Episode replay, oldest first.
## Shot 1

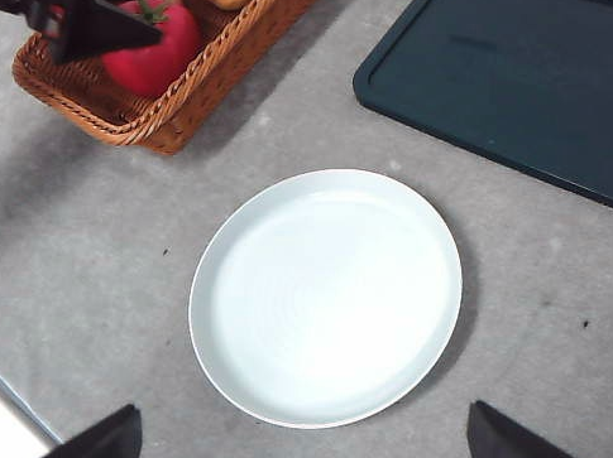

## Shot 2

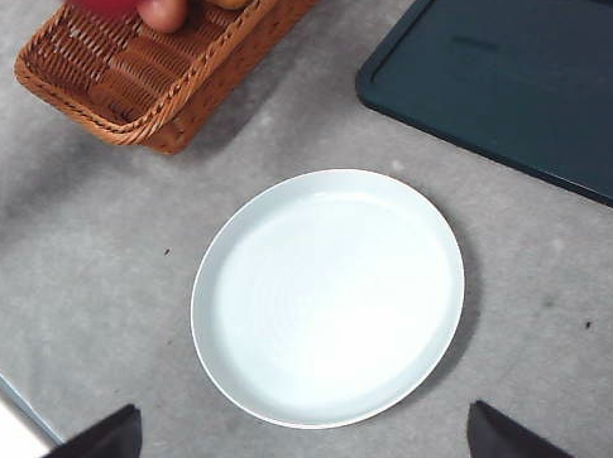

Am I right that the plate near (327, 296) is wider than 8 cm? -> Yes
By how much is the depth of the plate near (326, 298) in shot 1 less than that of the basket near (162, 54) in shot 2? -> 14.7 cm
